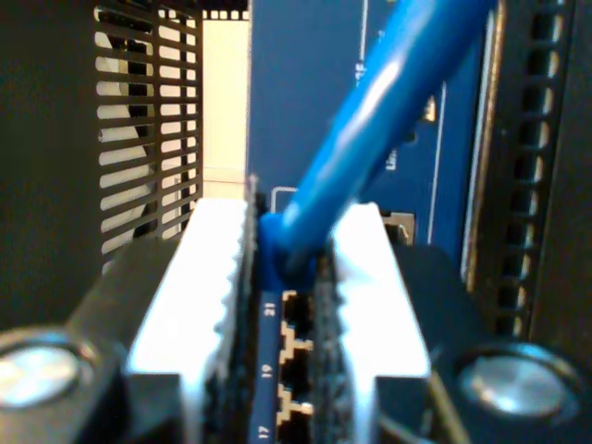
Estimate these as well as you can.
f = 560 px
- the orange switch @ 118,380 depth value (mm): Orange switch not visible
- pixel of the blue switch: 305,102
